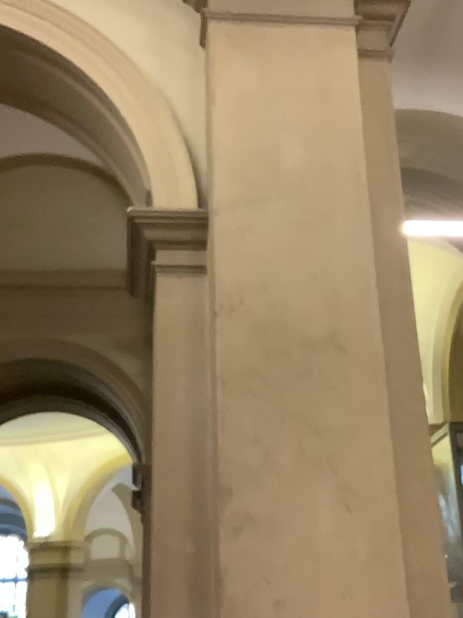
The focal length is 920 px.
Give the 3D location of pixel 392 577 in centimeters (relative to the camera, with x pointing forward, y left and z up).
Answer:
(269, -47, -77)

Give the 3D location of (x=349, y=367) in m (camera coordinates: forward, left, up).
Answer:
(2.88, -0.37, -0.18)

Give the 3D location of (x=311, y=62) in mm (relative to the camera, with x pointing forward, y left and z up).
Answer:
(3287, -286, 889)

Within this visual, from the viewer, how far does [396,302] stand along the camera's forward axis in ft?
10.3

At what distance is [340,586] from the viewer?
104 inches

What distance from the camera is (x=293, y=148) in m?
3.15

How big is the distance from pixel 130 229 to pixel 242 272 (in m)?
0.49

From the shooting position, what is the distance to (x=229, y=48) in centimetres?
327

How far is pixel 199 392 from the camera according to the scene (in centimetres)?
292

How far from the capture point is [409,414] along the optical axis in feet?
9.97

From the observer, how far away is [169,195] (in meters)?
3.22

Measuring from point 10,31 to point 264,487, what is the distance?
6.40ft

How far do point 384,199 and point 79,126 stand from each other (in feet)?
4.24

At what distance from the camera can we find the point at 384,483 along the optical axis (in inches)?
110

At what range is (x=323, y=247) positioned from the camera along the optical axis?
9.88 feet
